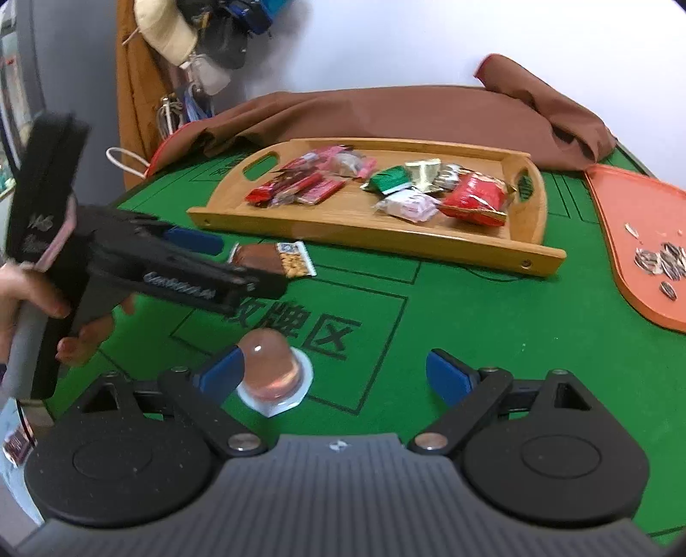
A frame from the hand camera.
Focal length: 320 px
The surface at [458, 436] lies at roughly 5.9 centimetres from the camera.
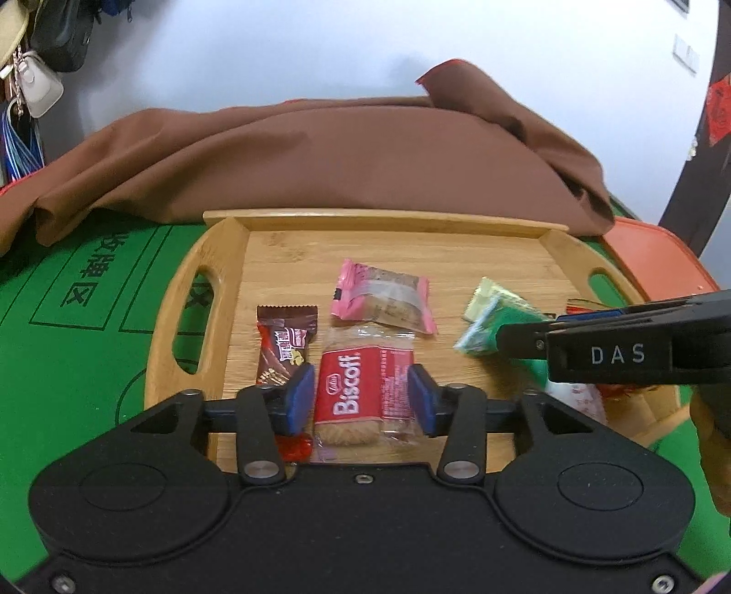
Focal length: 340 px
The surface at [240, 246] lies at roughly 26.3 centimetres from the camera.
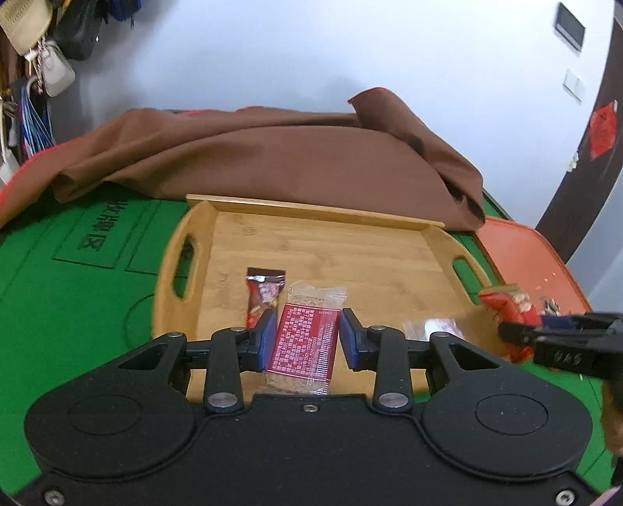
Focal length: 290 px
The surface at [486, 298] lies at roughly 23.7 centimetres from the camera.
